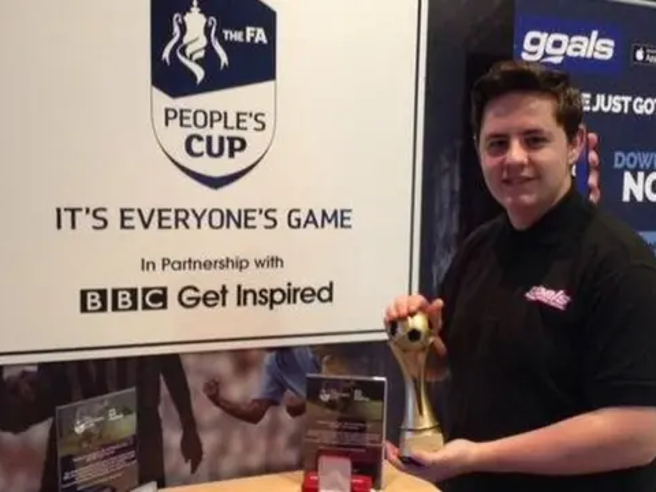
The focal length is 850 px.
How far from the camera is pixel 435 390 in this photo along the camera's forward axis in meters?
2.15

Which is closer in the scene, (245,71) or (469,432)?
(469,432)

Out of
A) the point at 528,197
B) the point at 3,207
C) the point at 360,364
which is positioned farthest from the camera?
the point at 360,364

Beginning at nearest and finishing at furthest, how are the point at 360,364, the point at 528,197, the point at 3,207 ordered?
the point at 528,197 → the point at 3,207 → the point at 360,364

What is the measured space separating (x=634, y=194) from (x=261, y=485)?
4.32 ft

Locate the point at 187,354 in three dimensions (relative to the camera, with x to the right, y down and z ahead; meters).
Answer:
(-0.33, 0.25, 2.00)

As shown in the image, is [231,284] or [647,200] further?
[647,200]

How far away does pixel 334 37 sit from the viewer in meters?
2.07

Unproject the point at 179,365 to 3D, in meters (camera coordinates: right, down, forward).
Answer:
(-0.34, 0.28, 2.00)

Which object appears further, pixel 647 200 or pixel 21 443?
pixel 647 200

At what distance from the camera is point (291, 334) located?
2086mm

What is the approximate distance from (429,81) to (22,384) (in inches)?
47.7

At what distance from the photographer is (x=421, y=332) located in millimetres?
1650

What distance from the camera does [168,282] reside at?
1.96m

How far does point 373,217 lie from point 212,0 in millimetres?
646

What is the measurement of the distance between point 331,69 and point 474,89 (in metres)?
0.57

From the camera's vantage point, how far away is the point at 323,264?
210 cm

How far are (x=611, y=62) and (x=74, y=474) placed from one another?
173cm

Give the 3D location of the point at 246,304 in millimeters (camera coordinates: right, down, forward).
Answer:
(-193, 138, 2034)

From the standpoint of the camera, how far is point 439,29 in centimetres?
218

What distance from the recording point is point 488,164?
5.10 ft

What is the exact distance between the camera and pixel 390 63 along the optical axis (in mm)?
2129

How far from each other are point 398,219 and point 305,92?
399mm
